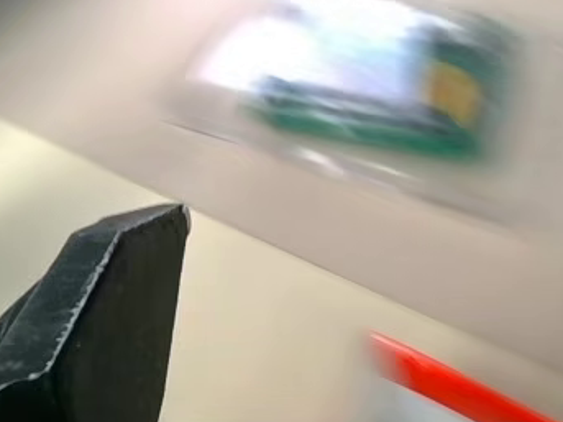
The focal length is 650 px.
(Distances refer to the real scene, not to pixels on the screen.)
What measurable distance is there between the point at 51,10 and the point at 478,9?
11.52 inches

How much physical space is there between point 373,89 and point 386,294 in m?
0.12

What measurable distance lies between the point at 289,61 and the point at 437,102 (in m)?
0.09

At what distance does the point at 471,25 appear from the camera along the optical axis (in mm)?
393

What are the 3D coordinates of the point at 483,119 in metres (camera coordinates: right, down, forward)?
(0.112, -0.051, 0.352)

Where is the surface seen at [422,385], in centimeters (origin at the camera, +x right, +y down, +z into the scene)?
(4.7, 5.8, 21.5)

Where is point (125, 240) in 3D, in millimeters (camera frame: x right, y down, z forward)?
(-18, 3, 78)

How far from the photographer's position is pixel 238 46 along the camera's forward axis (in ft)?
1.32

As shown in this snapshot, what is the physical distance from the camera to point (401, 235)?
32.1 centimetres

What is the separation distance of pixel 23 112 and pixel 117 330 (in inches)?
14.56

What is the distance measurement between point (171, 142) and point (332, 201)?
0.10 meters

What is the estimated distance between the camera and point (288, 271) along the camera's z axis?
31.8 centimetres

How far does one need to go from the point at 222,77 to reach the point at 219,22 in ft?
0.17

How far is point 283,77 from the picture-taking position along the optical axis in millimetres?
375

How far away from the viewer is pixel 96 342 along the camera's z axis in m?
0.07

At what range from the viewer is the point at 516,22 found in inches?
15.51

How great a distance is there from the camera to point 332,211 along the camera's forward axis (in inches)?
13.20

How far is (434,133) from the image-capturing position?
0.35 m
